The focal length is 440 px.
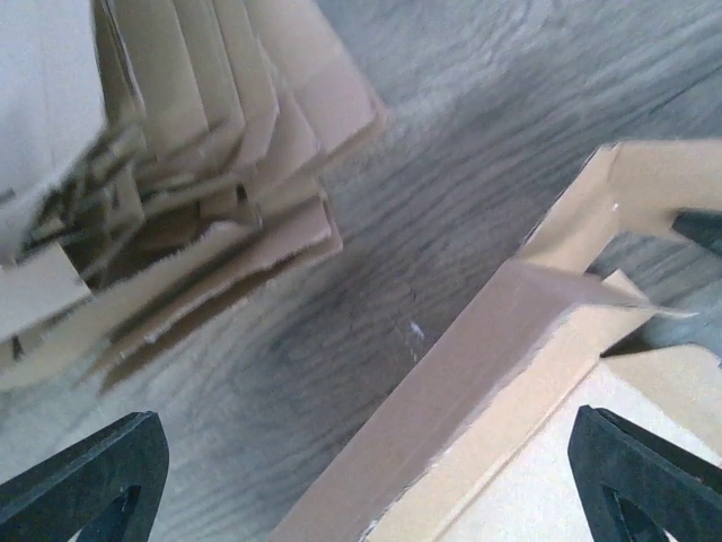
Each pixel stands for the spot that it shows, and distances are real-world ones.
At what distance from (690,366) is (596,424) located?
0.207 meters

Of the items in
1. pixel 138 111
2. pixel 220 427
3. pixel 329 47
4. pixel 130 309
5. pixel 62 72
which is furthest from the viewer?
pixel 220 427

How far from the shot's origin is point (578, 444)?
0.092 metres

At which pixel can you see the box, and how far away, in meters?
(508,339), 0.138 meters

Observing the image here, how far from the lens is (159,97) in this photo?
0.278 meters

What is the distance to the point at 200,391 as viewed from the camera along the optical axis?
30.2 cm

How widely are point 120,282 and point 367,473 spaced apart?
0.513 feet

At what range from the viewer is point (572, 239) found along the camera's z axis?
199 millimetres

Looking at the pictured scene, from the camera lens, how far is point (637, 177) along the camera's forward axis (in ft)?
0.570

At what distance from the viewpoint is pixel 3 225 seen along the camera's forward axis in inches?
7.40

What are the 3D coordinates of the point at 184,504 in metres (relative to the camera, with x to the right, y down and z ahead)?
(-0.126, 0.160, 0.305)

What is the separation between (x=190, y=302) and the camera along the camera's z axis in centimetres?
23.6

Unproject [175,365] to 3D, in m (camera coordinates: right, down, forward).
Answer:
(-0.132, 0.063, 0.305)

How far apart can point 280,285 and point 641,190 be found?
0.208 metres

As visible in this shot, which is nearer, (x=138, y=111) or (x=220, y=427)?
(x=138, y=111)

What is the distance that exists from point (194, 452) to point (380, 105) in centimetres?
26.0

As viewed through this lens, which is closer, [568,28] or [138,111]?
[138,111]

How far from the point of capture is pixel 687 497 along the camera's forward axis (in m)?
0.061
